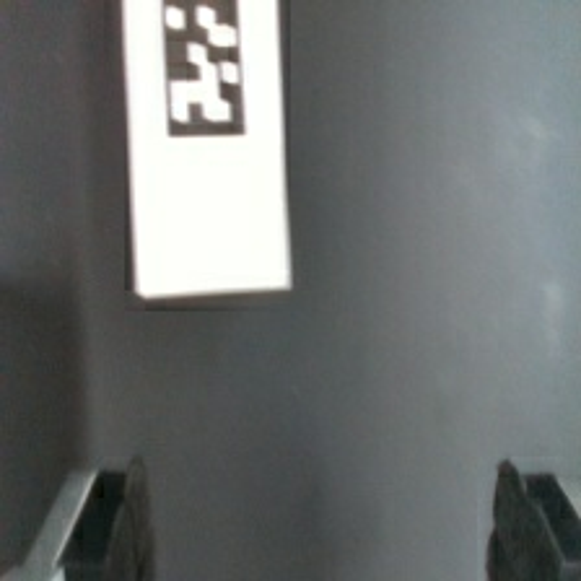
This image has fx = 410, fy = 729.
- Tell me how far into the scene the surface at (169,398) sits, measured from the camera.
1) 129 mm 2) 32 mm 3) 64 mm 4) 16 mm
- 1)
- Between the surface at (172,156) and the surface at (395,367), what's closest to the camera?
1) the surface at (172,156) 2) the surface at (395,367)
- 1)
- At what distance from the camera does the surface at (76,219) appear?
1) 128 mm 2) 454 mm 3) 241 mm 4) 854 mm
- 1)
